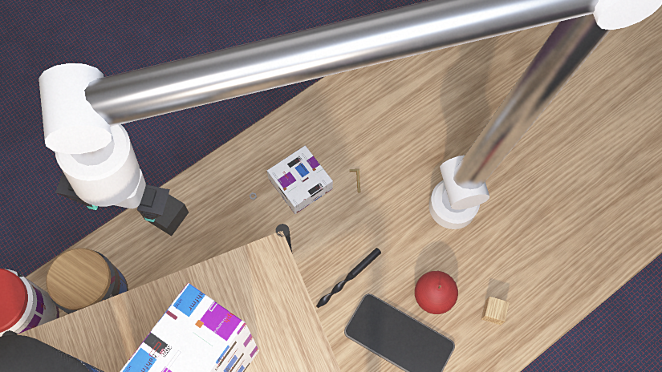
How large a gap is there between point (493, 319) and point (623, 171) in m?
0.314

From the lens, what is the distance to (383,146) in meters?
1.168

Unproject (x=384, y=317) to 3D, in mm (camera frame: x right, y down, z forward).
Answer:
(74, 183, 1068)

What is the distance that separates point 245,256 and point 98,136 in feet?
0.778

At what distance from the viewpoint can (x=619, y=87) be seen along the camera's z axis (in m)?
1.209

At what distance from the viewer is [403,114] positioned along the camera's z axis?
1.188m

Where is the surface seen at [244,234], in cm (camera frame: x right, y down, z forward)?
(-12.5, 7.0, 111.6)

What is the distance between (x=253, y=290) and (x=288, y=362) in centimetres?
8.4

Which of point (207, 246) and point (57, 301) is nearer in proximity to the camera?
point (57, 301)

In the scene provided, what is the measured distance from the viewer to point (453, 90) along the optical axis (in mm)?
1203

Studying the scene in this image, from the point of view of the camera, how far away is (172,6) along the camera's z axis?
203.6cm

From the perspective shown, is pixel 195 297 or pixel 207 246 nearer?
pixel 195 297

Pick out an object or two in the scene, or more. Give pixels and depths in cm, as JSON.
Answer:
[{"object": "jar", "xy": [9, 303], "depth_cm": 94.5}, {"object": "phone", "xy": [400, 339], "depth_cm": 105.8}, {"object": "box", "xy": [300, 179], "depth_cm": 111.0}]

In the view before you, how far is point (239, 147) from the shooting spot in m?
1.164

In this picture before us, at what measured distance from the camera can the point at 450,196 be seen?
1.025m

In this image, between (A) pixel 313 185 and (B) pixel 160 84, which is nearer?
(B) pixel 160 84

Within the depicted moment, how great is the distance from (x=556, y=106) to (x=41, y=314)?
2.637 ft

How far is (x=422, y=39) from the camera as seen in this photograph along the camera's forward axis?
0.626m
